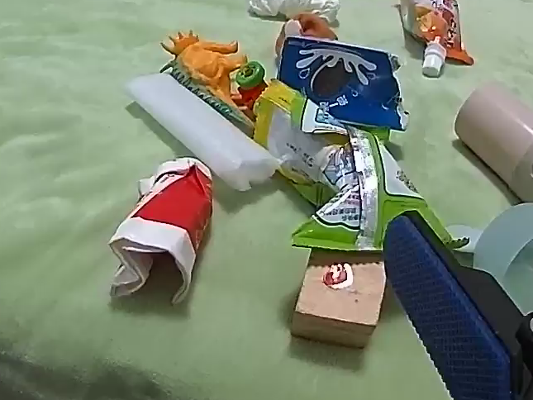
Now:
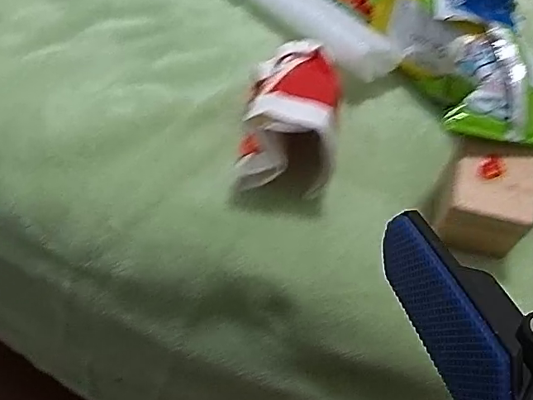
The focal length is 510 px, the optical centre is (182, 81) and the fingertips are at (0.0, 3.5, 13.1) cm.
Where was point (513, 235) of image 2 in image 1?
[362, 333]
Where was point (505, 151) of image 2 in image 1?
[351, 260]
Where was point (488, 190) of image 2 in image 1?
[332, 296]
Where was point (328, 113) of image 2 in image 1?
[186, 232]
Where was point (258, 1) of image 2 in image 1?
[152, 115]
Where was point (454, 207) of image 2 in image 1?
[299, 311]
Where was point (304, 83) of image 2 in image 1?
[166, 206]
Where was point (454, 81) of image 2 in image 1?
[323, 187]
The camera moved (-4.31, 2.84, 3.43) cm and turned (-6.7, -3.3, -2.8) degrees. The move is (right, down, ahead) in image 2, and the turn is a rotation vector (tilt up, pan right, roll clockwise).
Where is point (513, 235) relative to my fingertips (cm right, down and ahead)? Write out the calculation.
Match in image 1: (362, 333)
Lens distortion: too large to triangulate
Depth ≈ 15.2 cm
Right of the camera ≈ 12.2 cm
Down from the camera ≈ 5.7 cm
Offset = (right, down, depth) − fingertips = (12.2, 5.7, 15.2) − (0.0, 3.5, 13.1) = (12.2, 2.2, 2.1) cm
If I closed now, would that point be between the fingertips? no
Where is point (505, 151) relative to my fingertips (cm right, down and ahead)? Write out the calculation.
Match in image 1: (351, 260)
Lens distortion: too large to triangulate
Depth ≈ 16.4 cm
Right of the camera ≈ 12.3 cm
Down from the camera ≈ 2.7 cm
Offset = (right, down, depth) − fingertips = (12.3, 2.7, 16.4) − (0.0, 3.5, 13.1) = (12.3, -0.8, 3.3) cm
If I closed now, would that point be between the fingertips? no
